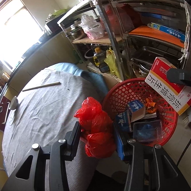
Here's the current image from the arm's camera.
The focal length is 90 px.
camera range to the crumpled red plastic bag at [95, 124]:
10 cm
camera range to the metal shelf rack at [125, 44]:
41 cm
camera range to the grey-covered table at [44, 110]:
31 cm
